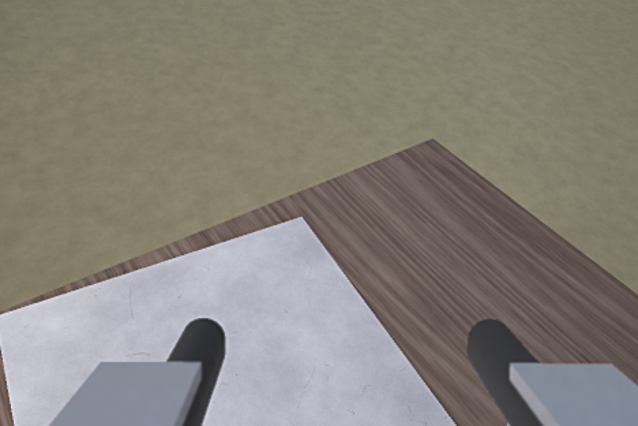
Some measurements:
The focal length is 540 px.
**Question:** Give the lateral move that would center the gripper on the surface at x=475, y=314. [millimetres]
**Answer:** About 157 millimetres to the right.

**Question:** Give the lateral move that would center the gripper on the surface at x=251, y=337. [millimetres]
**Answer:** About 62 millimetres to the left.

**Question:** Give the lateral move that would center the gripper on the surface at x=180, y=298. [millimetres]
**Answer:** About 133 millimetres to the left.

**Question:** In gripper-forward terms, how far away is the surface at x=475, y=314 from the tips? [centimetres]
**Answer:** Approx. 38.2 centimetres.

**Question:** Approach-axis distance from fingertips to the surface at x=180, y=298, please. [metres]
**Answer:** Still 0.356 metres.

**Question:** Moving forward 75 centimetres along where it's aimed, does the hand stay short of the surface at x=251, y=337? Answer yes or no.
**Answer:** no

